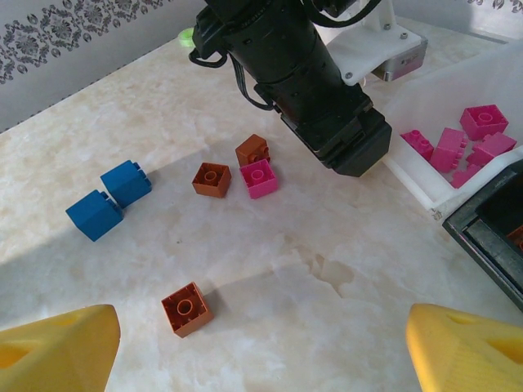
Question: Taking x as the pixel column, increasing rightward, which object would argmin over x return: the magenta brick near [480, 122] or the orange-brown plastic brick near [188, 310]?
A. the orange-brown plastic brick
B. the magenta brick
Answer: A

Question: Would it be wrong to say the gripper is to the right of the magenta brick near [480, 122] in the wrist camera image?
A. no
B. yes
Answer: B

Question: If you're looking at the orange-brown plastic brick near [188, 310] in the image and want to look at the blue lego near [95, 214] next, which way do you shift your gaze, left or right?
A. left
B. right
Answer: A

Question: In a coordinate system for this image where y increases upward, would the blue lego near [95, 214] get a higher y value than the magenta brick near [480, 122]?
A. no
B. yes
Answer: A

